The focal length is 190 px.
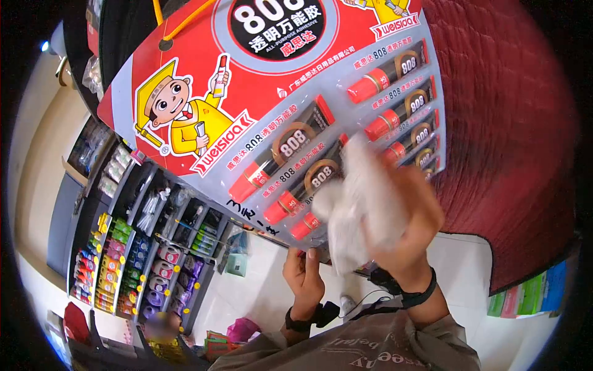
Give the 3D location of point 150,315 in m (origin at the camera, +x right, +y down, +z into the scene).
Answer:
(-1.681, 1.434, 1.313)

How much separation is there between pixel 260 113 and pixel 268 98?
13 mm

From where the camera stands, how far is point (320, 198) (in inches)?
6.74

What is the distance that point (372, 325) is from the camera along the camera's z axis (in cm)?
30.3

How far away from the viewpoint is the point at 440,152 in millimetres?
219

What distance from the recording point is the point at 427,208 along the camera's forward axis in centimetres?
12.4

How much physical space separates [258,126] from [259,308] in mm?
1837

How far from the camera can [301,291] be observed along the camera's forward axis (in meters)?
0.253

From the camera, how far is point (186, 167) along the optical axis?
0.418 feet

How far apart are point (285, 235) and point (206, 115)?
148 mm

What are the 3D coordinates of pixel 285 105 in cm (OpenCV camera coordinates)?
(-0.9, -6.4, 13.3)

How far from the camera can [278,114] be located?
13.6 cm

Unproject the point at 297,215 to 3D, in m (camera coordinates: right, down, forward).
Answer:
(0.000, 0.027, 0.205)

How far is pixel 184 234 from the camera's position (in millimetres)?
2020

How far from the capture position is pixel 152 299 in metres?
1.378
